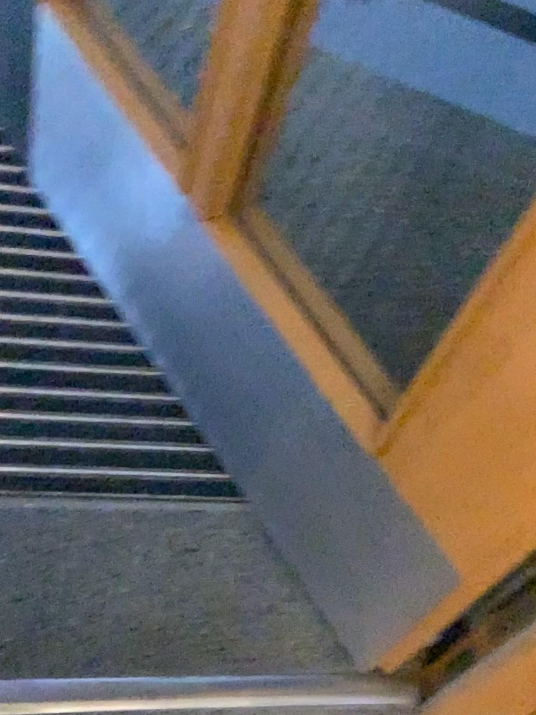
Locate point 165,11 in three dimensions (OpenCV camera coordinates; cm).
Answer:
(-18, -61, 181)

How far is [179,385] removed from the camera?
4.29 feet

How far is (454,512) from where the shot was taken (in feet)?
3.00

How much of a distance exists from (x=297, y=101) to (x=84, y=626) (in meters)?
1.00

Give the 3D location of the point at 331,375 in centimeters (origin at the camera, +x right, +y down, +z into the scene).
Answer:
(6, 2, 102)

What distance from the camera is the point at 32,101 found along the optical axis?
1.46m

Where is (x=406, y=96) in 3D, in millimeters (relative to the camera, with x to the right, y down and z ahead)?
(248, -466, 1834)

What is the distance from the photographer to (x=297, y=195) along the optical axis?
5.37 ft

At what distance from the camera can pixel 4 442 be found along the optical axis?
1262 mm

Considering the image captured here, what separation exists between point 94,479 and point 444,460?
0.52 m

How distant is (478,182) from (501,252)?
1007mm

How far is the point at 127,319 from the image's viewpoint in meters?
1.36

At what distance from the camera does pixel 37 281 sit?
1.40 m

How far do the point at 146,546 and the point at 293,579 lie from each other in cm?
19

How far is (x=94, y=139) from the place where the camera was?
1.29m

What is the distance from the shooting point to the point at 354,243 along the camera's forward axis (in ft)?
5.26

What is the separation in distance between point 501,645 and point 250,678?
1.03ft
